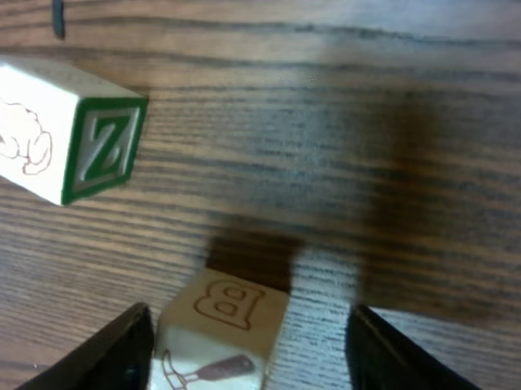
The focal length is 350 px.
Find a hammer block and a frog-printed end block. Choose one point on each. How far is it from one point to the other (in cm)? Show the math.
Hammer block: at (220, 321), depth ≈ 9.3 cm
Frog-printed end block: at (110, 117), depth ≈ 9.6 cm
Difference across the image ≈ 6.2 cm
Depth difference = 9.6 - 9.3 = 0.3 cm
Straight-line distance = √(difference across the image² + depth difference²) = √(6.2² + 0.3²) = 6.2 cm
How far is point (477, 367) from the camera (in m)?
0.099
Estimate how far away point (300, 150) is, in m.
0.098
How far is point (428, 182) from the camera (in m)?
0.091
